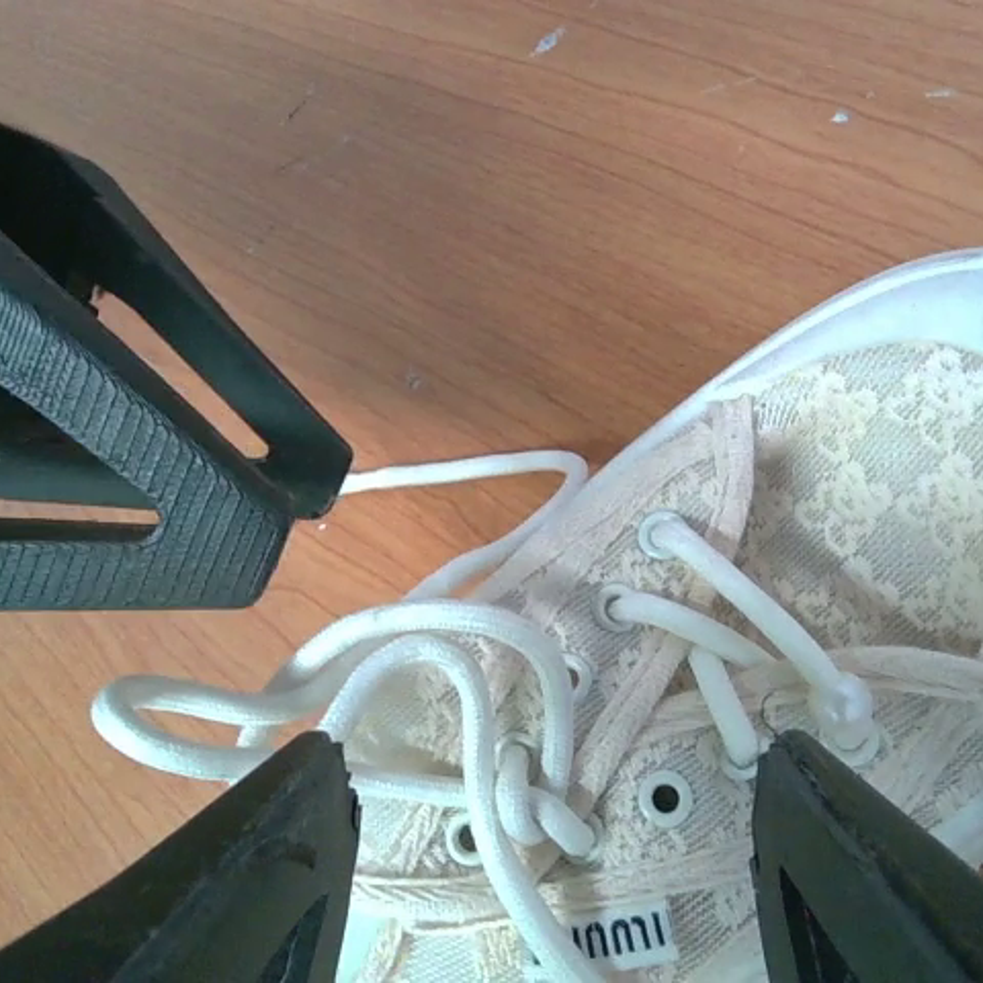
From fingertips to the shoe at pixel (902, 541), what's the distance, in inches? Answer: 3.3
